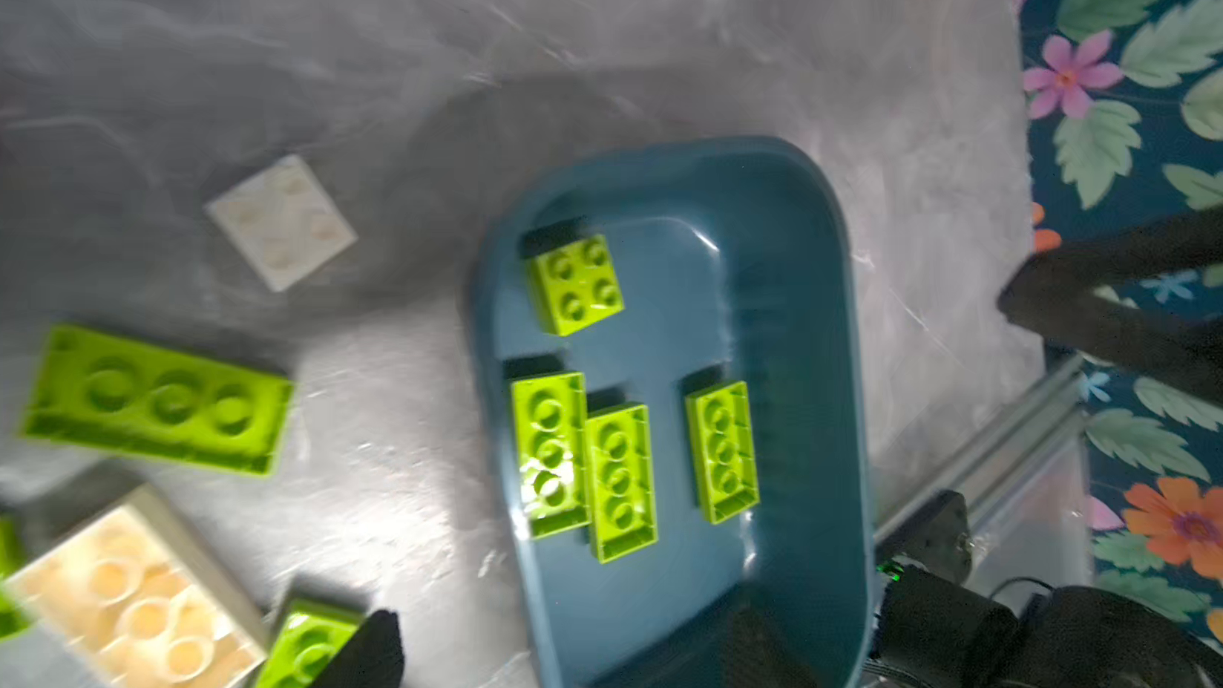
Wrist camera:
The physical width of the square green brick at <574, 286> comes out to 0.036m.
